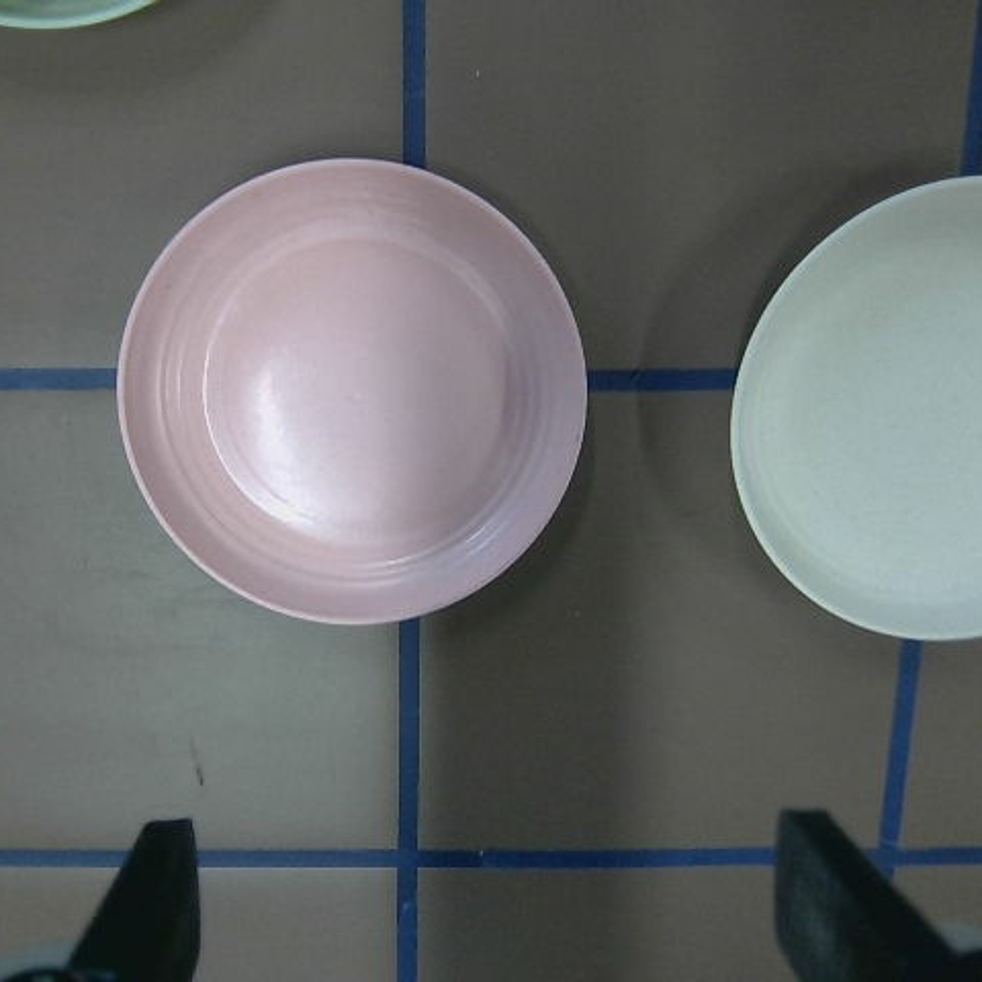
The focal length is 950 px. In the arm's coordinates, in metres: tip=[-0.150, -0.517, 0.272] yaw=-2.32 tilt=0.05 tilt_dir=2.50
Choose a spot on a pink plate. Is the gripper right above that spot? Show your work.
Pink plate: at (352, 379)
Where the gripper would land: (433, 515)
Gap right in the picture ≈ -0.035 m
Gap up in the picture ≈ 0.064 m
Picture right, in the arm's axes = (cos(yaw), sin(yaw)) = (cos(-2.32), sin(-2.32)) = (-0.681, -0.732)
Picture up, in the arm's axes = (-sin(yaw), cos(yaw)) = (0.732, -0.681)
Move = gap right * picture right + gap up * picture up = -0.035 * (-0.681, -0.732) + 0.064 * (0.732, -0.681) = (0.071, -0.018) m
Goal = tip + move = (-0.150, -0.517) + (0.071, -0.018) = (-0.079, -0.535) m
Distance to move = sqrt(0.071^2 + (-0.018)^2) = 0.073 m
Lined up (within 0.02 m)? 0.073 >= 0.02, so no
